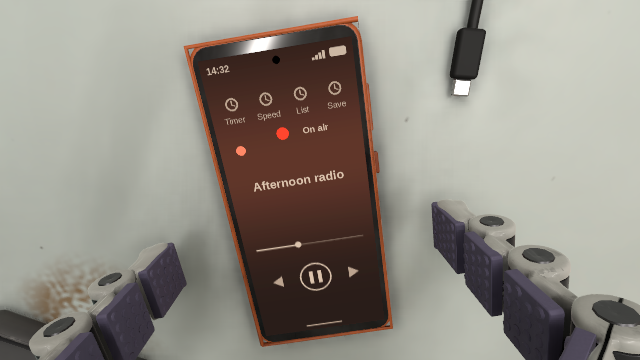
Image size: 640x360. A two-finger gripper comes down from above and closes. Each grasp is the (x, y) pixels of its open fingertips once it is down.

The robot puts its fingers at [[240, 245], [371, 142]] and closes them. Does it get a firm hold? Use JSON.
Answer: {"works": false, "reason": "too_narrow"}

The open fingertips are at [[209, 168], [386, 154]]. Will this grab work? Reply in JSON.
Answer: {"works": true}

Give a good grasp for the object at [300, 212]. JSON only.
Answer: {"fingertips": [[220, 212], [389, 187]]}

